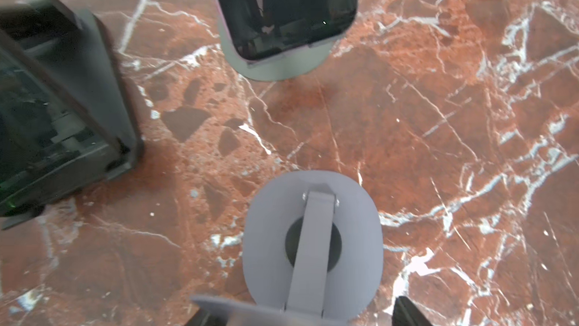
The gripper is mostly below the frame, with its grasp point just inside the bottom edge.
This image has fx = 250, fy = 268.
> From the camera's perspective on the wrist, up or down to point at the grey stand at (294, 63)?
up
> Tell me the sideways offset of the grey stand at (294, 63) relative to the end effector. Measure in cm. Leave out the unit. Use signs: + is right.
-0.8
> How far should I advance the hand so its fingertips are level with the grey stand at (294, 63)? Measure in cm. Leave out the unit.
12.6
